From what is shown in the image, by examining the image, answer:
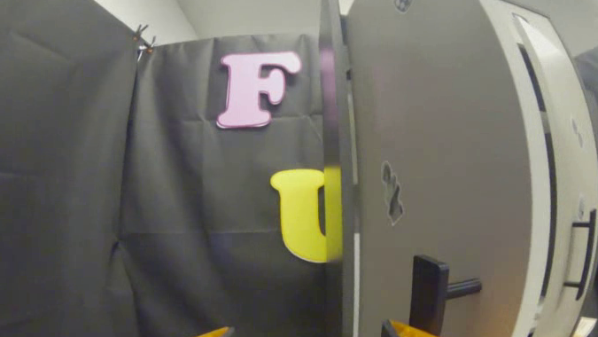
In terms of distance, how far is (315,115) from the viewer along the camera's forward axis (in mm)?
1008

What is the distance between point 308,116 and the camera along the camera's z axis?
1006 millimetres

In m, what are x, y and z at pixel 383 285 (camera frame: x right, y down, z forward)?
(0.097, 0.151, 0.291)

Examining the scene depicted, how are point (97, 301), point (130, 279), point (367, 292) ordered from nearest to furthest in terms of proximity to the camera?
point (367, 292), point (97, 301), point (130, 279)

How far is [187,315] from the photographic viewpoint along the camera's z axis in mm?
852

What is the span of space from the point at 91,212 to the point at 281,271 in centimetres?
67.5

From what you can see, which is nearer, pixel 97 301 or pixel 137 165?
pixel 97 301

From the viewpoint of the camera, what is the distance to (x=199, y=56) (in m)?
1.061

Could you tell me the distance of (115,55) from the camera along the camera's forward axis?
87.6 cm

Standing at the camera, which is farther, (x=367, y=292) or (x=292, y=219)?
(x=292, y=219)

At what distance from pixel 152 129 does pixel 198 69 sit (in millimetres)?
329

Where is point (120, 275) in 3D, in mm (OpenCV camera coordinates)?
(-629, 407, 782)

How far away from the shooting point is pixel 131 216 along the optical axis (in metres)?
0.909

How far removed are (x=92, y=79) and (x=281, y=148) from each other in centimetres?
75.7

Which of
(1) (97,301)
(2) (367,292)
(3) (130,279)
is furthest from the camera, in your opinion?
(3) (130,279)

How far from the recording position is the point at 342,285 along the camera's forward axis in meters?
0.366

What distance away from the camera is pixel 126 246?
88.2 centimetres

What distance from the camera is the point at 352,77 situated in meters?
0.410

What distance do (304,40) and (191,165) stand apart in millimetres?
724

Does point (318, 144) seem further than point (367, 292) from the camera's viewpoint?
Yes

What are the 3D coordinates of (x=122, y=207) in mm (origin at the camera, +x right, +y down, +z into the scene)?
(-669, 155, 915)

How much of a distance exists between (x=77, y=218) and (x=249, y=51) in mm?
937

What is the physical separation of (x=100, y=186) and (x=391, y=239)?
918mm
